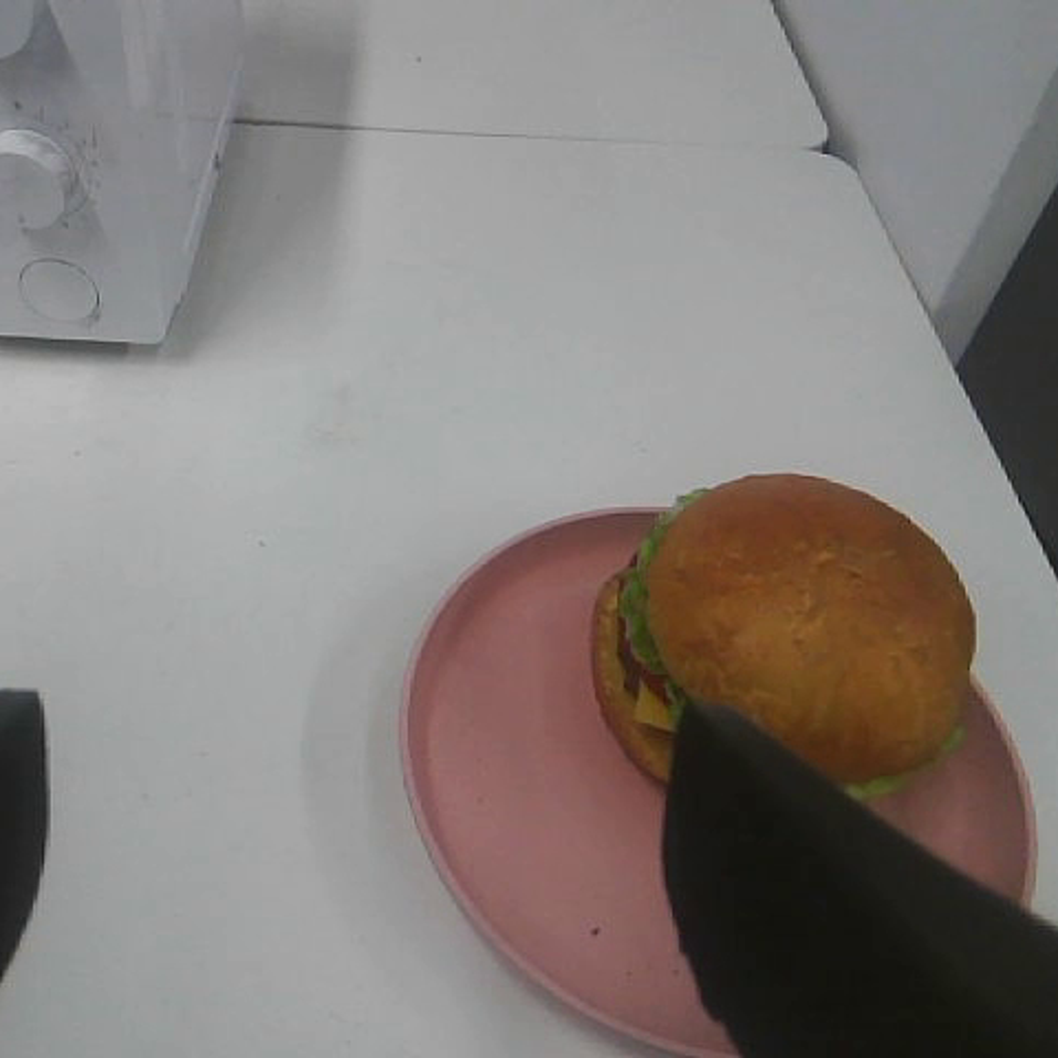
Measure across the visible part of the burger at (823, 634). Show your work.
Physical size ~ 12.7 cm
Endpoints: (593, 616), (973, 646)
Size in pixels = sqrt((973 - 593)**2 + (646 - 616)**2) = 381 px
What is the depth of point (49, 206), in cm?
45.6
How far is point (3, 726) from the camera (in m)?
0.102
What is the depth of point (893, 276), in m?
0.598
